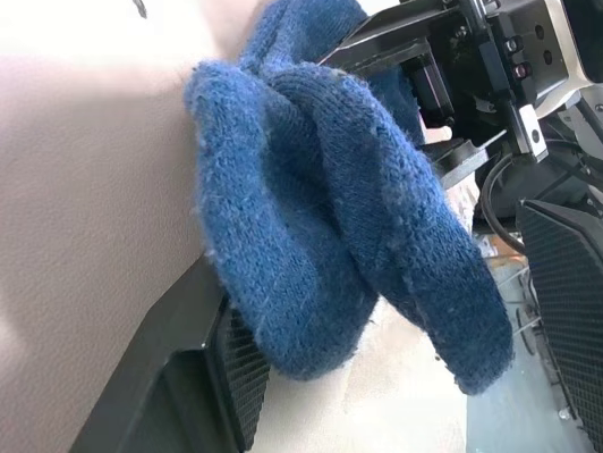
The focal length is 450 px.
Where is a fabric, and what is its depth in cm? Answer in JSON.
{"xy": [325, 215], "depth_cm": 9.2}
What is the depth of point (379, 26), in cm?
14.6
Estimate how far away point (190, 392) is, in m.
0.065
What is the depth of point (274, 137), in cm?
9.0
